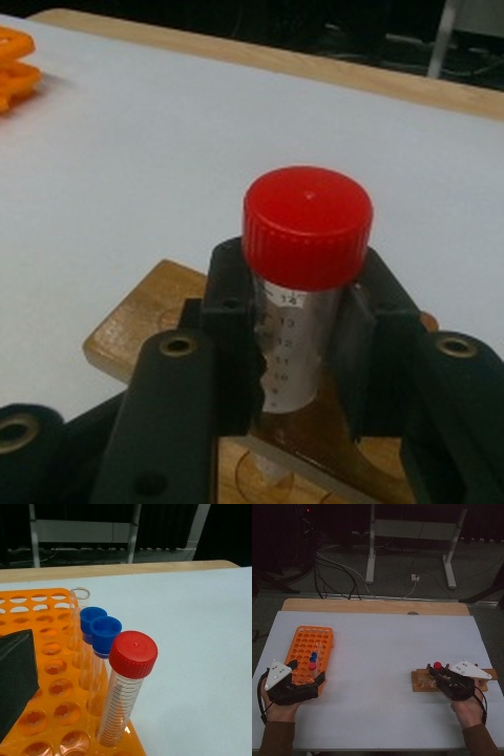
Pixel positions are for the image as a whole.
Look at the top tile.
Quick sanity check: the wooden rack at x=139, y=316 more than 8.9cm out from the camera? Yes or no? yes
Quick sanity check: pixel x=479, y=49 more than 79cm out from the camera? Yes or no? yes
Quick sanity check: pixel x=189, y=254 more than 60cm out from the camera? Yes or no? no
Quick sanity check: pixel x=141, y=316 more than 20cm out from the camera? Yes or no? no
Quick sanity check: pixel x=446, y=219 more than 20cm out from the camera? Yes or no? yes
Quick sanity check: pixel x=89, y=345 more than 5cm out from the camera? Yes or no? yes
